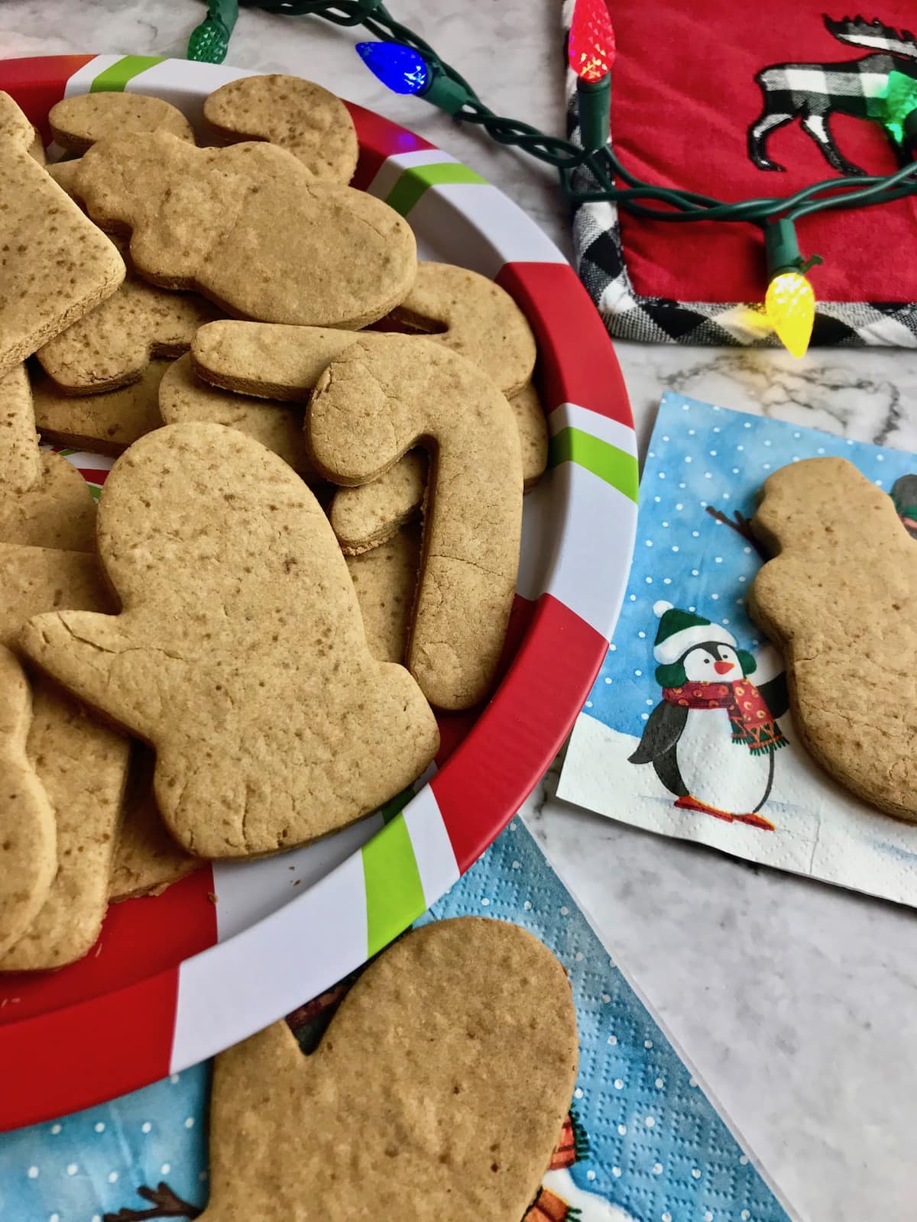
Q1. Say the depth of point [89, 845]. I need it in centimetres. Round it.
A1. Approximately 26 centimetres.

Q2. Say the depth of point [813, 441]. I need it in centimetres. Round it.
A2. Approximately 35 centimetres.

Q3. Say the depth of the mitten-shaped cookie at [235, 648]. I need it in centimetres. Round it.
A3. Approximately 27 centimetres.

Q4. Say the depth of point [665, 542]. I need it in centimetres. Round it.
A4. Approximately 34 centimetres.

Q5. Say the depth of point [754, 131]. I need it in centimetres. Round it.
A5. Approximately 40 centimetres.

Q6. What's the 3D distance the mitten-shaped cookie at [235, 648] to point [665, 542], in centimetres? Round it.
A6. I get 12 centimetres.

